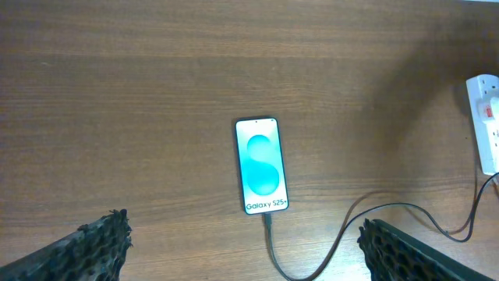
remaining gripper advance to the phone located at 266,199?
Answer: 26.8 cm
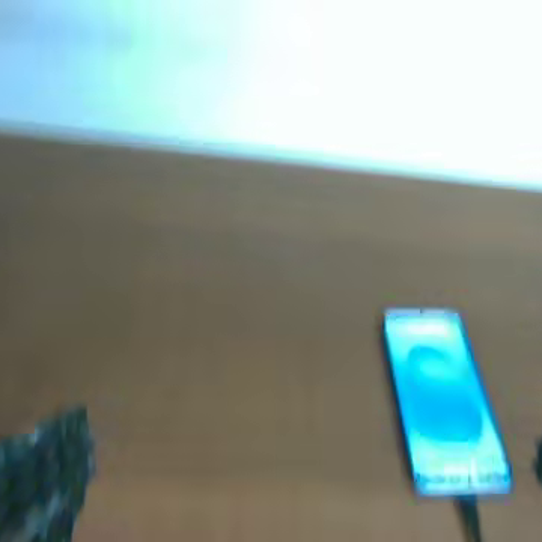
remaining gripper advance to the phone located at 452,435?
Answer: 20.4 cm
